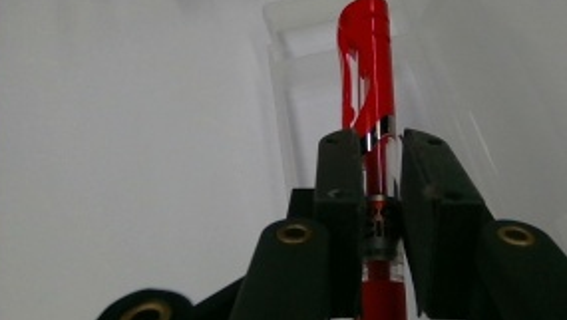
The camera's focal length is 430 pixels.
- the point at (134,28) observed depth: 0.268 meters.
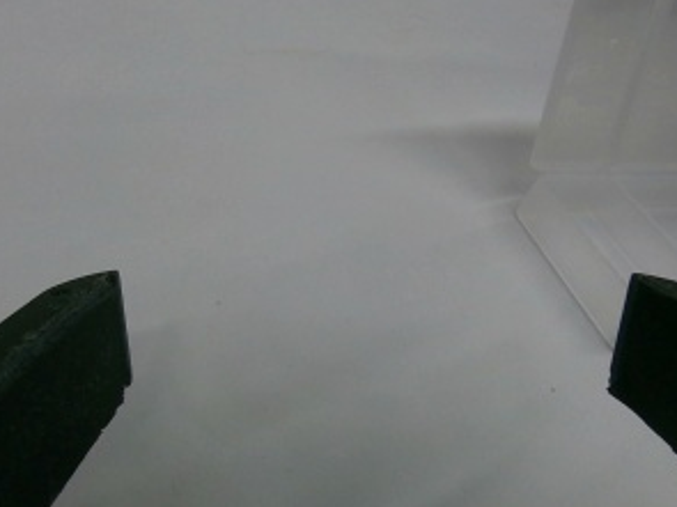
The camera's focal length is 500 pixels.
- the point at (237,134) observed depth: 0.206 meters.
